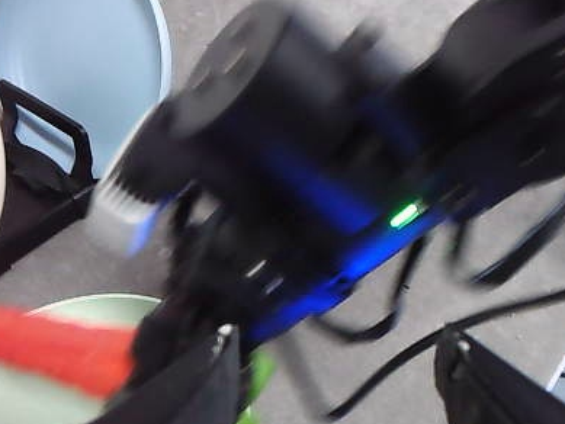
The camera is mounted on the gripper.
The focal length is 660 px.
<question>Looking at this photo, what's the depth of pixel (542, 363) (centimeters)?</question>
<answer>about 46.8 centimeters</answer>
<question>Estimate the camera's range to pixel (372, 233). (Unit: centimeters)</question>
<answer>about 22.8 centimeters</answer>
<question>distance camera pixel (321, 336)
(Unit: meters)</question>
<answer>about 0.484 meters</answer>
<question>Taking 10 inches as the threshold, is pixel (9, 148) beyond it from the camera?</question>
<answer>yes</answer>
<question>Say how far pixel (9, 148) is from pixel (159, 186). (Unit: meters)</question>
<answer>about 0.394 meters</answer>
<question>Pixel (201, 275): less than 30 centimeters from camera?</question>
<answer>yes</answer>
